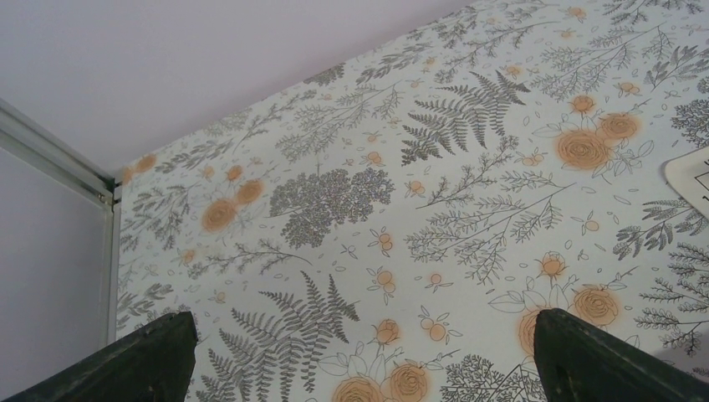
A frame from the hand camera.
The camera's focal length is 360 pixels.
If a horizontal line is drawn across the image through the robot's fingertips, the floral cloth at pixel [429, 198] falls above it.
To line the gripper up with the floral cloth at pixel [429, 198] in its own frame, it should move 6cm right and 7cm down.
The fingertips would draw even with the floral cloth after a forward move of 24cm.
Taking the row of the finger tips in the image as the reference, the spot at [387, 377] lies below it.
